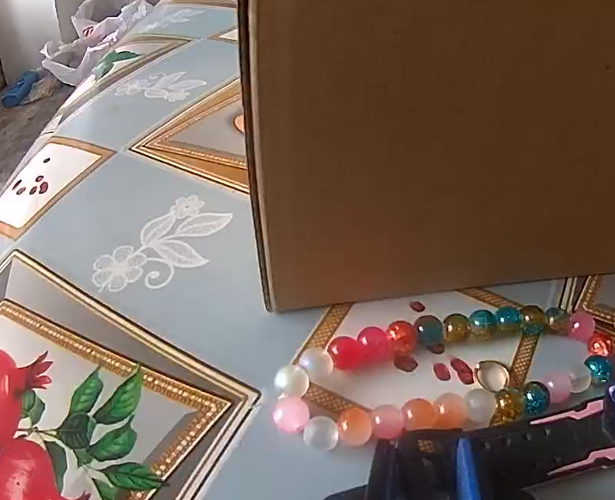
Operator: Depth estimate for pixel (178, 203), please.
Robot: 19.7 centimetres
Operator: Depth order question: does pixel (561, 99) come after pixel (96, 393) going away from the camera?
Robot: Nope
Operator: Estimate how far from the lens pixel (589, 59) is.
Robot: 9.3 centimetres
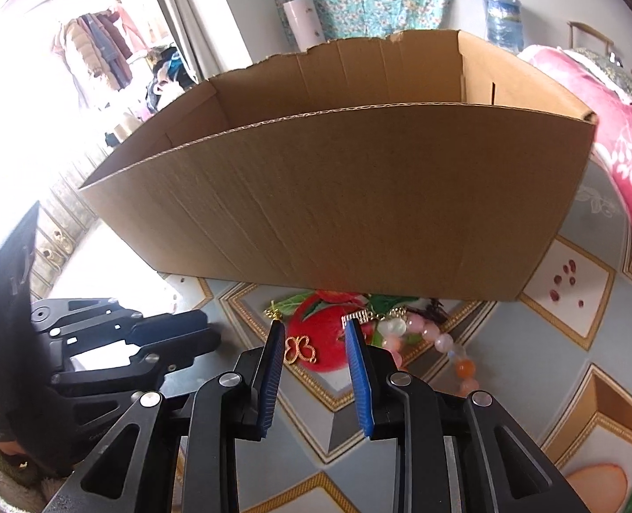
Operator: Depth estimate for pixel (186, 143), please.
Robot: 25.5 centimetres
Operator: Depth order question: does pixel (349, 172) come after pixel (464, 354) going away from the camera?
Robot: Nope
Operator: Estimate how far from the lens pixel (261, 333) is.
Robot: 15.9 centimetres
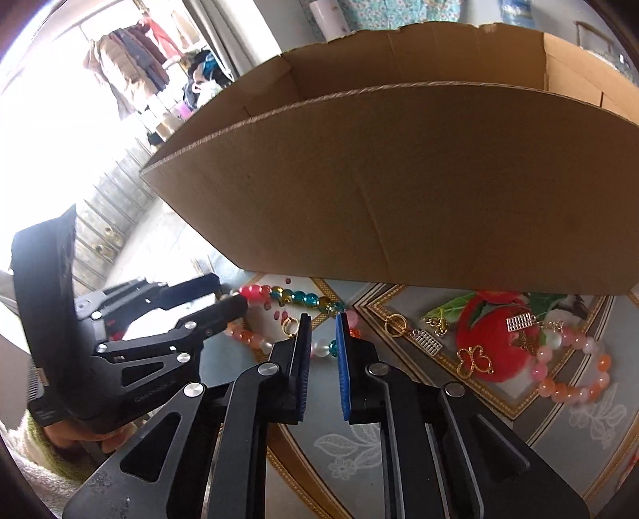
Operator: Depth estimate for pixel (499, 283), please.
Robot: 10.4 centimetres
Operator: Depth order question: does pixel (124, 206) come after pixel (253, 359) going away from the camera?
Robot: Yep
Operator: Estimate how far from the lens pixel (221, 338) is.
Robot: 16.4 centimetres
